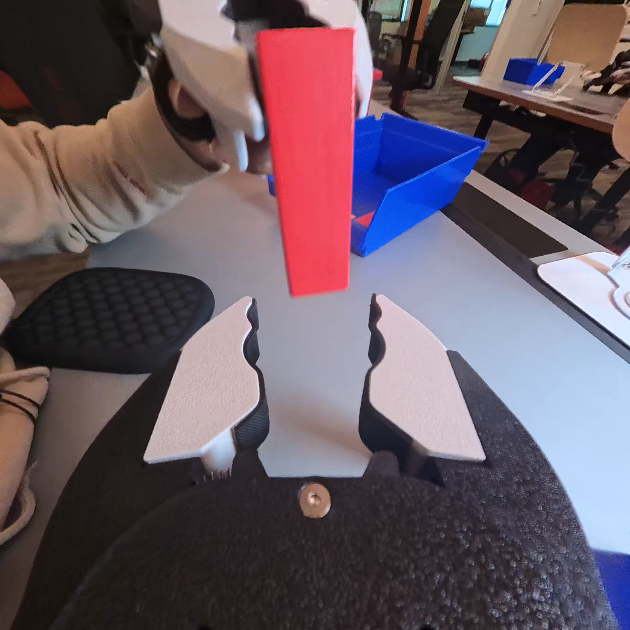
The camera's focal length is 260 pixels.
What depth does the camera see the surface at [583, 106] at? 132.2 cm
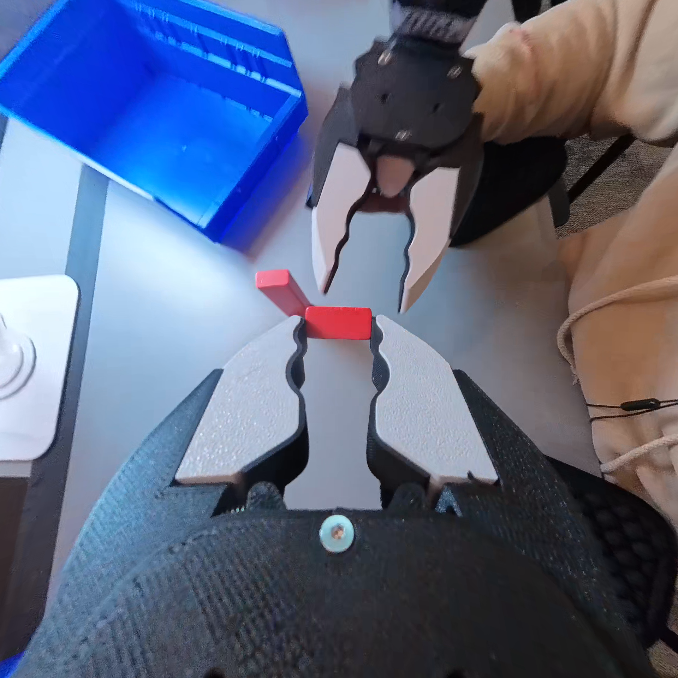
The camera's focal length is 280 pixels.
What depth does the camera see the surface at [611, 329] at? 24.4 cm
